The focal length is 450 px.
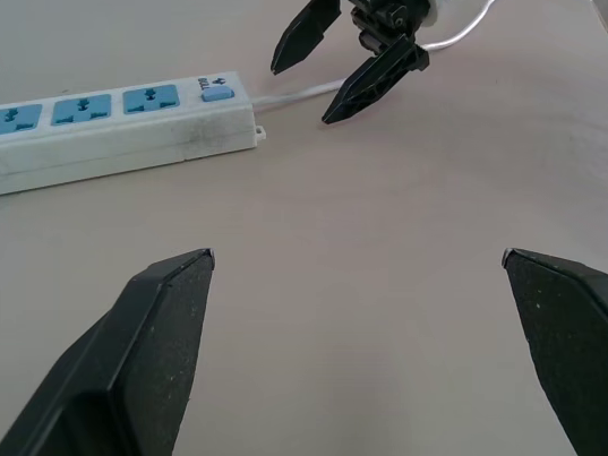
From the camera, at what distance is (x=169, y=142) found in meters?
0.281

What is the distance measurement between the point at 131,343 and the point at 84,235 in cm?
21.1

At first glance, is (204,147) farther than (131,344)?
Yes

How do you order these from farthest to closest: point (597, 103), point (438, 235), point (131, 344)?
point (597, 103) → point (438, 235) → point (131, 344)

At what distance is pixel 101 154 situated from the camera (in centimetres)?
27.4

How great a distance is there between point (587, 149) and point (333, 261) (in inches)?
7.97

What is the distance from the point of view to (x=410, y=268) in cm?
21.6

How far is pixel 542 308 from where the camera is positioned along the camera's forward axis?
8.5cm

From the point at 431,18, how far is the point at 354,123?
8.5 centimetres

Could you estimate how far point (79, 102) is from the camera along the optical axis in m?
0.280

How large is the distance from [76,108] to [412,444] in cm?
26.1

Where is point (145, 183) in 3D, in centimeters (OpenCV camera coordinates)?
(-9.9, -2.8, 28.2)

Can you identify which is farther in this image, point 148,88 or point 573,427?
point 148,88

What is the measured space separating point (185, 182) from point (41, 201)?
0.279 ft

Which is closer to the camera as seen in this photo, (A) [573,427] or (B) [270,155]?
(A) [573,427]

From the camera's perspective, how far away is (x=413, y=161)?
284 mm

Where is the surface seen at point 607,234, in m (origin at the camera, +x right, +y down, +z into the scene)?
(0.165, 0.004, 0.235)

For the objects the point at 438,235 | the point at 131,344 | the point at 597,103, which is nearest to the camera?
the point at 131,344

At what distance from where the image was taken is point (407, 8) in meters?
0.284

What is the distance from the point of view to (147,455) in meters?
0.065

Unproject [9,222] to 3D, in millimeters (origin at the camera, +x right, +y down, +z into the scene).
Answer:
(-167, -3, 256)

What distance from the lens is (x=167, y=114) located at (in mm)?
271

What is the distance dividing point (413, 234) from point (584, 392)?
165mm
